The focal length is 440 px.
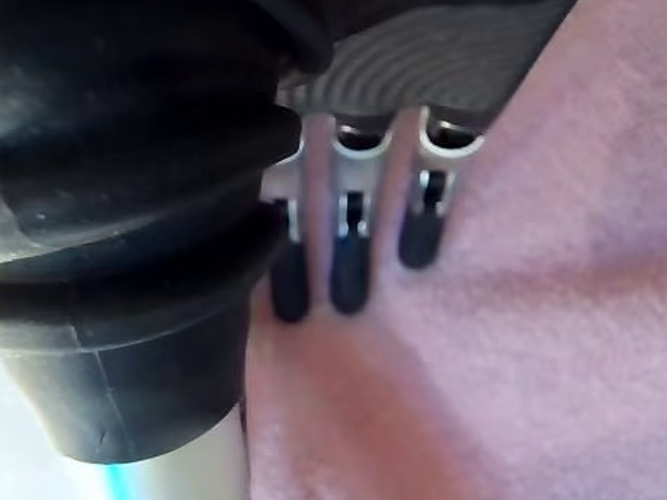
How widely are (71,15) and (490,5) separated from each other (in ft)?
0.173

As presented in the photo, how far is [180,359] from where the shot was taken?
0.068 meters

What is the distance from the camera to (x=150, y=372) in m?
0.067

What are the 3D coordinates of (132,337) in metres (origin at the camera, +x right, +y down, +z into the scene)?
(-0.027, 0.012, 0.059)

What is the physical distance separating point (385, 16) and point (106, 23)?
0.038 meters

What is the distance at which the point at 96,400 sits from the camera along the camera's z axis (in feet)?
0.221

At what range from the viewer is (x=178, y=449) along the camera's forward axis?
3.16 inches

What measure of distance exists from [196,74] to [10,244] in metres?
0.029

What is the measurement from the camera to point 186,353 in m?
0.068

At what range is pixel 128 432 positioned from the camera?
0.072 m

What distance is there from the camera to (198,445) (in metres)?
0.082

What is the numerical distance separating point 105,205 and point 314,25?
34 millimetres

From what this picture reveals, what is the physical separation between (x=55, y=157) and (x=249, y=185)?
0.026 m

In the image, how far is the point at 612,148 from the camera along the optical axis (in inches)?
6.18

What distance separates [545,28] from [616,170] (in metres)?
0.106

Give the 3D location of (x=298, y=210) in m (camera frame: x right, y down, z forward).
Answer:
(-0.013, -0.015, 0.163)

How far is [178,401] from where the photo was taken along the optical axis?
0.240ft

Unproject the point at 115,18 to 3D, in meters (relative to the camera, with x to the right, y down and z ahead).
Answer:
(-0.021, -0.022, 0.042)
